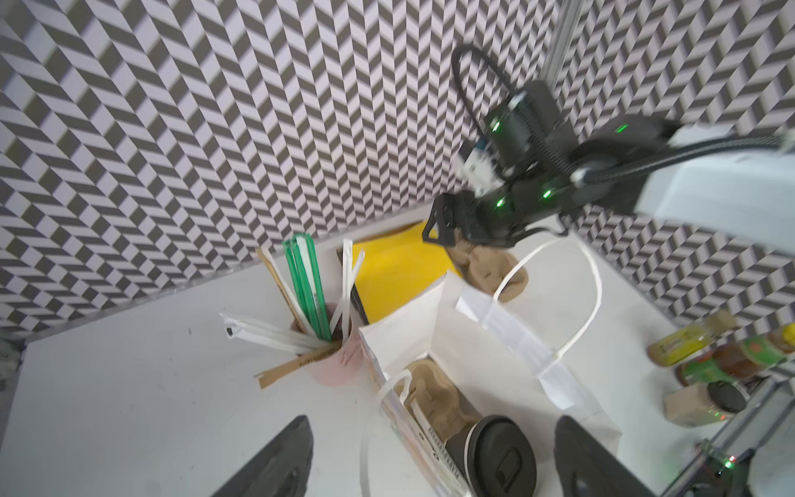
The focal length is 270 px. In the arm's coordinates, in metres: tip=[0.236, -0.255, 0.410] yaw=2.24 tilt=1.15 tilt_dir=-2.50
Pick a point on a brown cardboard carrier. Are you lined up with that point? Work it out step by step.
Brown cardboard carrier: pixel (434, 396)
Where the gripper would land, going straight down: (408, 494)
Gap right in the image ≈ 0.039 m
Gap up in the image ≈ 0.117 m
Image right, in the arm's axes = (cos(yaw), sin(yaw)) = (cos(2.24), sin(2.24)) = (-0.620, 0.784)
Image up, in the arm's axes = (-sin(yaw), cos(yaw)) = (-0.784, -0.620)
Move = gap right × image right + gap up × image up = 0.039 × (-0.620, 0.784) + 0.117 × (-0.784, -0.620) = (-0.116, -0.042) m
New position = tip + move = (0.236, -0.255) + (-0.116, -0.042) = (0.120, -0.297) m
Distance to move = √((-0.116)² + (-0.042)²) = 0.123 m
Lined up (within 0.02 m)? 0.123 ≥ 0.02, so no
